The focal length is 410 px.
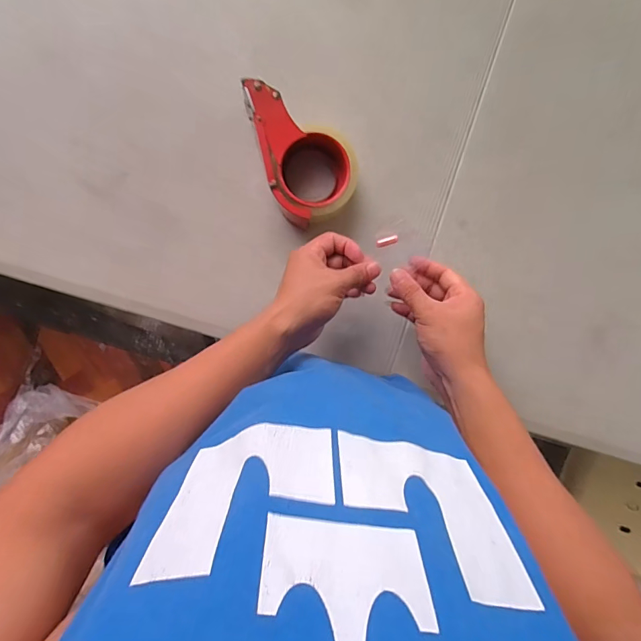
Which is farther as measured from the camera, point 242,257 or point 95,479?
point 242,257

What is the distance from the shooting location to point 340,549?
0.191m

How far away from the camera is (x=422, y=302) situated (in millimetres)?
396

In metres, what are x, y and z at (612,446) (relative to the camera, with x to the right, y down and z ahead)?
(0.366, 0.158, 0.520)

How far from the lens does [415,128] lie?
1.643 ft

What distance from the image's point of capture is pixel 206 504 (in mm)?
213

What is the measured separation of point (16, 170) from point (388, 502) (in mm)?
539

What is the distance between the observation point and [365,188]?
1.683ft

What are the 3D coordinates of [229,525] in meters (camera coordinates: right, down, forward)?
(-0.043, 0.097, 0.197)

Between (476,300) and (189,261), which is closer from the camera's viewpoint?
(476,300)

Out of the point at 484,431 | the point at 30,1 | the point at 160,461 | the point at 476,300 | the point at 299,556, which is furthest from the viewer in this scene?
the point at 30,1

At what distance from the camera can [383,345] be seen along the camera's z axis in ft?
1.714

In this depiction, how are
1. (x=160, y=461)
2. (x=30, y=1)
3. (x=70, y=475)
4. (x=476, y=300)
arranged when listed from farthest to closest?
(x=30, y=1) → (x=476, y=300) → (x=160, y=461) → (x=70, y=475)

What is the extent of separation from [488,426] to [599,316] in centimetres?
29.0

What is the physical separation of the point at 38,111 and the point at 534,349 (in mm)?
658

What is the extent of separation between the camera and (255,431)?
0.859 feet

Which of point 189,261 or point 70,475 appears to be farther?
point 189,261

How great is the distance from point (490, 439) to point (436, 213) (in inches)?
11.18

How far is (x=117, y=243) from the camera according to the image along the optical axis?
511 mm

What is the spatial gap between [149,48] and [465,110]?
379mm

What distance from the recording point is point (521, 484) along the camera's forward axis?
339mm

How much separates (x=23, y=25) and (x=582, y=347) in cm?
76.2

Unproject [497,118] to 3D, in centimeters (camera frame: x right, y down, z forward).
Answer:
(21.7, -24.7, 50.7)
